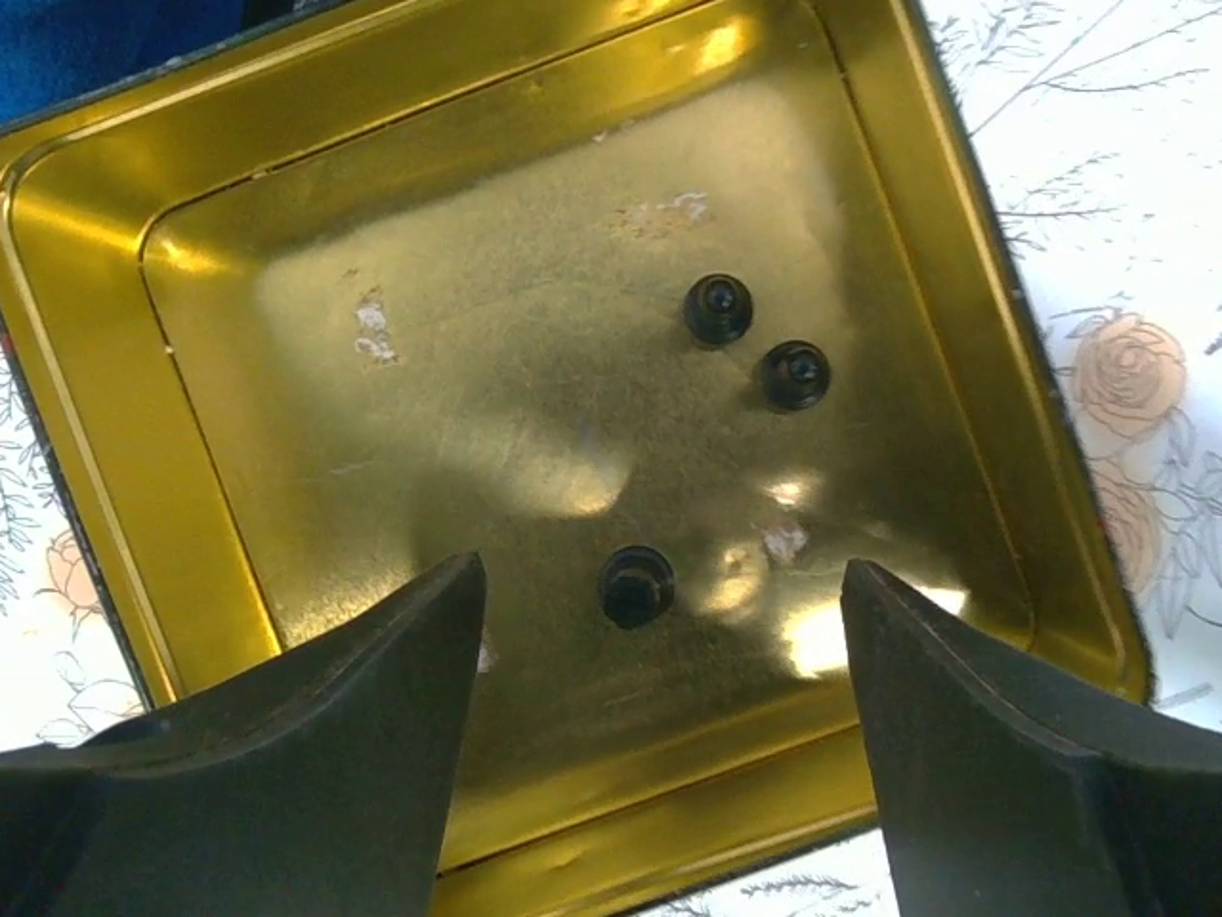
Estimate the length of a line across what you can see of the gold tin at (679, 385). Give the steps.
Physical span ≈ 17.1 cm
Opposite edges: (109, 593), (1008, 267)
Span in pixels = √((1008 - 109)² + (593 - 267)²) = 956 px
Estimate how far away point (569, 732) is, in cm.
19.3
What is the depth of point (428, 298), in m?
0.190
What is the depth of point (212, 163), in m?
0.175
